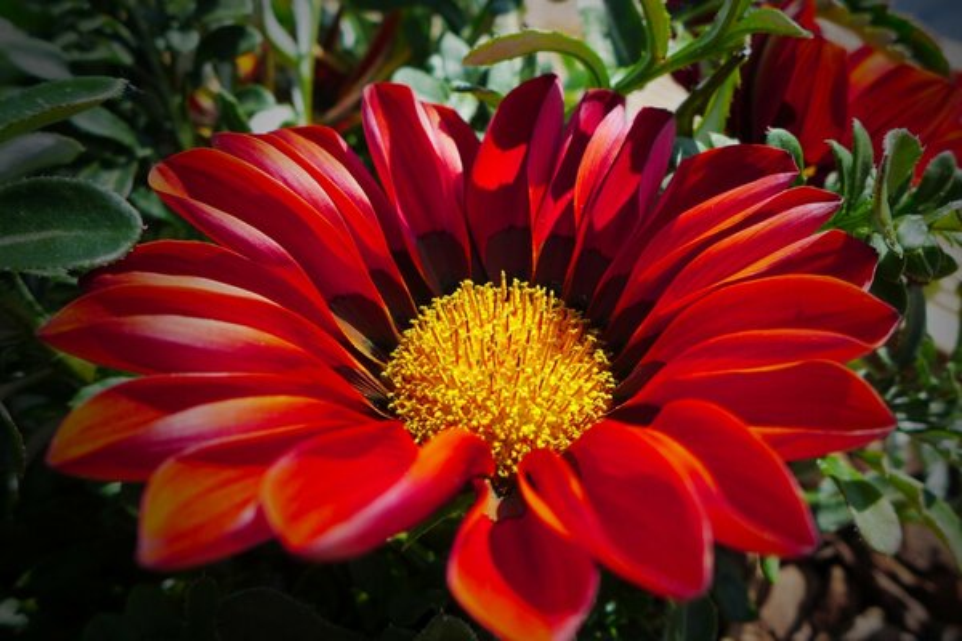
### need width of the flower disc florets near column 501, row 370
(A) 2.2 cm
(B) 3.8 cm
(A) 2.2 cm

### Longest visible extent of the red petal near column 194, row 332?
(A) 6.3 cm
(B) 3.0 cm
(B) 3.0 cm

### Tell me the distance between the red petal near column 194, row 332 and the flower disc florets near column 501, row 370.
(A) 4.0 cm
(B) 2.0 cm
(C) 8.1 cm
(A) 4.0 cm

### depth from camera for the orange-tipped petal near column 185, row 419
(A) 5.7 cm
(B) 12.2 cm
(C) 2.6 cm
(B) 12.2 cm

